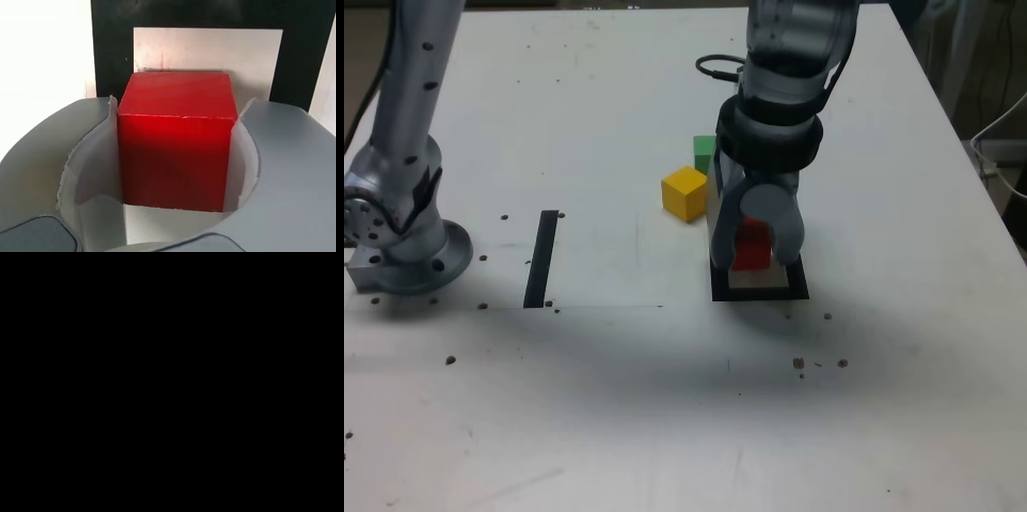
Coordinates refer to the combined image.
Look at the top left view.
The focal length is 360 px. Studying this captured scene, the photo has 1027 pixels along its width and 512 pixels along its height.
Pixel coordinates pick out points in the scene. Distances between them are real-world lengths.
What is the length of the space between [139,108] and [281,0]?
7.5 cm

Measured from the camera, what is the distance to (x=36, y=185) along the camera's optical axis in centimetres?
7.9

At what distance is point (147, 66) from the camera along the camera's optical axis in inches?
6.47

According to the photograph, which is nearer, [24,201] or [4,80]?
[24,201]

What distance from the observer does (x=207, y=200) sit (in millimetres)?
125

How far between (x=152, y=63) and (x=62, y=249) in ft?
0.365

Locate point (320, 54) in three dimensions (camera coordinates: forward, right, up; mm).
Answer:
(160, 63, 30)

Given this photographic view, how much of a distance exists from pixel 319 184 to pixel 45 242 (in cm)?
5.6

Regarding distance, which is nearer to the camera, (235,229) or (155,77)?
(235,229)

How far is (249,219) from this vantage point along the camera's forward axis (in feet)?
0.225

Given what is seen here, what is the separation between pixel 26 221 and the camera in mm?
71

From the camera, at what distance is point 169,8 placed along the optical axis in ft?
0.498

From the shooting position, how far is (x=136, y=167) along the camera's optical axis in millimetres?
123

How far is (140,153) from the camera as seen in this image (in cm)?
12.1

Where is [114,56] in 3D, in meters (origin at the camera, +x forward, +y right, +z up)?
(0.162, -0.024, 0.031)

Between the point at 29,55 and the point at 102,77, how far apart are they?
0.118 feet

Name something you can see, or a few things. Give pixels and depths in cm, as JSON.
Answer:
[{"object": "red cube", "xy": [176, 152], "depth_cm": 11.9}]

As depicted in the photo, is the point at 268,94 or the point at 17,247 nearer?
the point at 17,247
